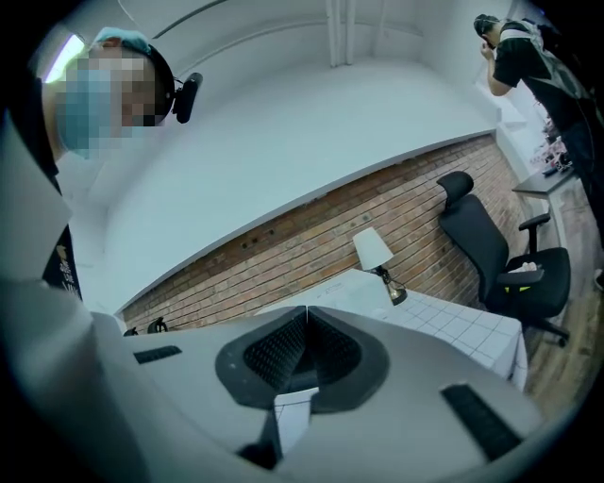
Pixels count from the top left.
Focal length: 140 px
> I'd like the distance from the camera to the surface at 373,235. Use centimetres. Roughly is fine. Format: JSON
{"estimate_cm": 63}
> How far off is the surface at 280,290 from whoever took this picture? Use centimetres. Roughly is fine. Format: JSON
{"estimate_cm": 78}
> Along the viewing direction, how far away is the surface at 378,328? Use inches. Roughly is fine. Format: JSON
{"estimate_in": 3}
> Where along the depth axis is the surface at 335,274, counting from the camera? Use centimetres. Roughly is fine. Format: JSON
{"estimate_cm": 76}
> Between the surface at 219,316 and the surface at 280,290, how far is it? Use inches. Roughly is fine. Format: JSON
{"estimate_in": 19}
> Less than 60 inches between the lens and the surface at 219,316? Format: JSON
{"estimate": true}
